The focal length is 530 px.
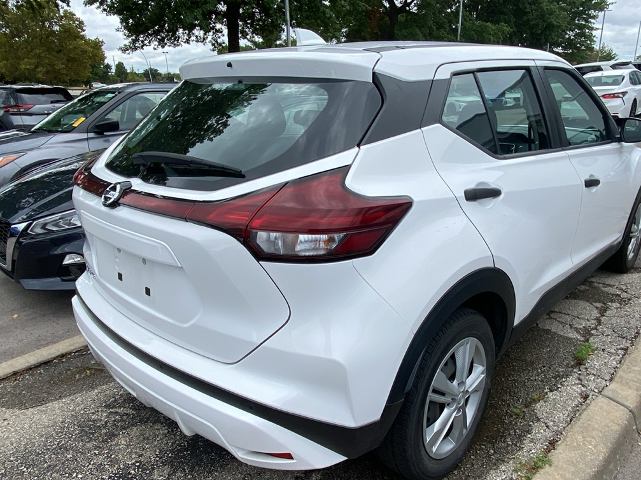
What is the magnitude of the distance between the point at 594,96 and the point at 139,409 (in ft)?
11.0

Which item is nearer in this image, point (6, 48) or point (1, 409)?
point (1, 409)

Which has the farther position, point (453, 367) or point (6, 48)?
point (6, 48)

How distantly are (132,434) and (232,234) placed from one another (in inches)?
59.2

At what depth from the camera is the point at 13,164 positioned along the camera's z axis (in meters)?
5.90

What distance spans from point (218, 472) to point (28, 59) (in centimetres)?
4451

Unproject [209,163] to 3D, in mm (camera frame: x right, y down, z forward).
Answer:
(-378, -263, 1867)

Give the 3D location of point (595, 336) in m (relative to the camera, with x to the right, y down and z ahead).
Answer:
(1.77, 0.62, 3.21)

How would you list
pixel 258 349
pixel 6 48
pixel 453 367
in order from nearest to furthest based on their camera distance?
pixel 258 349
pixel 453 367
pixel 6 48

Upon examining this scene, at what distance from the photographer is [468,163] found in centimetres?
205

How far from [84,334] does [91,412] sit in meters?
0.63

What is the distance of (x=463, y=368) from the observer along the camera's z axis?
2.10 metres

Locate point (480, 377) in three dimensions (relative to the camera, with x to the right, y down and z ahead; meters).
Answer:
(0.70, 0.60, 2.22)

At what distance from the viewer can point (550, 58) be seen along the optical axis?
2.97 m

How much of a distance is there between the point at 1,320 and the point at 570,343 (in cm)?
401

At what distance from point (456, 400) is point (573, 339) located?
153cm

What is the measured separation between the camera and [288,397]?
1.66m

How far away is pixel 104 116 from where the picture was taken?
6.41 meters

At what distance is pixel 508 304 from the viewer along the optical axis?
7.39 ft

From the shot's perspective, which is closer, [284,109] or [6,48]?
[284,109]

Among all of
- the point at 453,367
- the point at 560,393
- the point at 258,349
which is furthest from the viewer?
the point at 560,393

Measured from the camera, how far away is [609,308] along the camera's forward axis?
3579mm

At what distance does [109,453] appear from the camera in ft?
8.19
